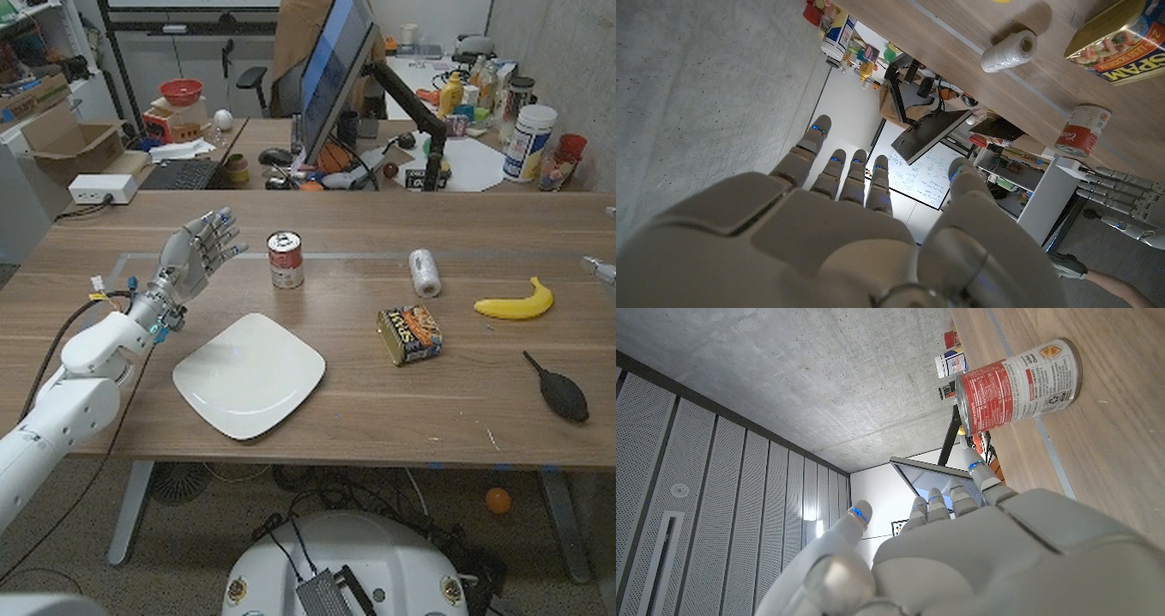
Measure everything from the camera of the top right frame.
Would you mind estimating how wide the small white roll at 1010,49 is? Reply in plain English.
The small white roll at 1010,49 measures 4.9 cm across.
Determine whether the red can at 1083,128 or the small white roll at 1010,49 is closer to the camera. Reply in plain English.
In this photo, of the red can at 1083,128 and the small white roll at 1010,49, the one closer to the camera is the small white roll.
